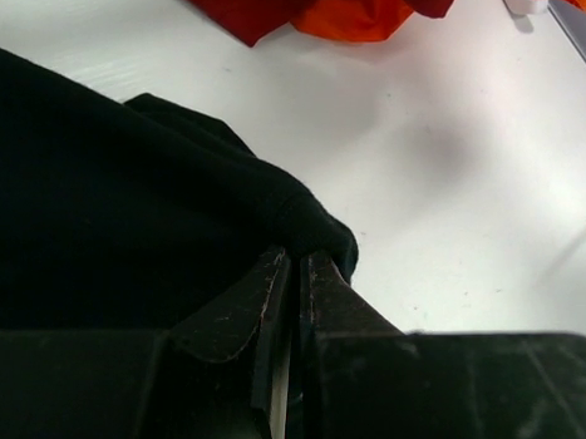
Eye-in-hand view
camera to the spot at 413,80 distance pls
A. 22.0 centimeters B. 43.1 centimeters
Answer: B. 43.1 centimeters
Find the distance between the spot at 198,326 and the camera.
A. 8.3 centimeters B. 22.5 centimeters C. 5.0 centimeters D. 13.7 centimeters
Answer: A. 8.3 centimeters
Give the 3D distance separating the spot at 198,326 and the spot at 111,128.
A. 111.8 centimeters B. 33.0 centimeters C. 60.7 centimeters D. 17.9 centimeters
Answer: D. 17.9 centimeters
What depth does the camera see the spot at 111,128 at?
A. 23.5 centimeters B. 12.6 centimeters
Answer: A. 23.5 centimeters
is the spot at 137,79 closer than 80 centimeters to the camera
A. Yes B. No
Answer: A. Yes
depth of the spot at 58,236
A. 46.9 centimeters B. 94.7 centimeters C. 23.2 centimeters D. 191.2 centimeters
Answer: C. 23.2 centimeters
